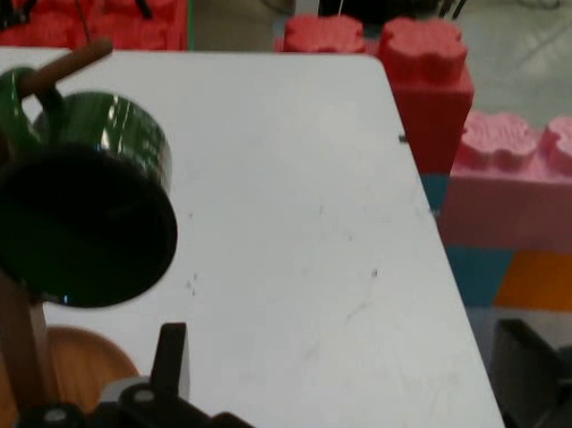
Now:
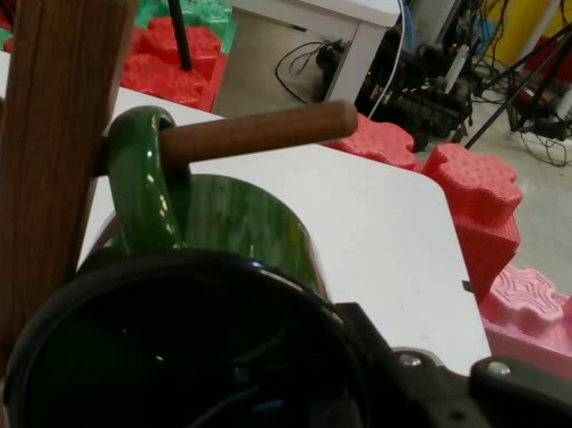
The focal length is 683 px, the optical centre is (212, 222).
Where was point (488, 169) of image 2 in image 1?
[433, 33]
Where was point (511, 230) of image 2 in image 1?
[465, 83]
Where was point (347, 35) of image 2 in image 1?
out of view
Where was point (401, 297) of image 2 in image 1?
[345, 161]
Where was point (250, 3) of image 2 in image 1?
out of view
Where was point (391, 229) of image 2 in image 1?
[335, 109]
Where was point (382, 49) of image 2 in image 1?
out of view
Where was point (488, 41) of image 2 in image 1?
out of view
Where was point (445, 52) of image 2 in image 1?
out of view
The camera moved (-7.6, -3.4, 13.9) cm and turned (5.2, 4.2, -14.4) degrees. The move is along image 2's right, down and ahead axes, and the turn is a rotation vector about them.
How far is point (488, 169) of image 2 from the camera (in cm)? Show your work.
In image 1: (433, 33)
Lens distortion: small
Without the rotation = (433, 33) rotated by (-5.2, -4.2, 14.4) degrees = (407, 153)
Shift in x = 407 - 488 = -81 px
Pixels from centre = 407 - 212 = 195 px
Depth = (focal length · move right - pixels from centre · move ahead) / shift = (683 · (-7.6) - 195 · 13.9) / (-81) = (-5190.8 - 2710.5) / (-81) = -7901.3 / (-81) = 97.5 cm
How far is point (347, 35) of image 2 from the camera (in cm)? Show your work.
In image 1: out of view, so can't triangulate
Depth by eye ≈ 131.3 cm
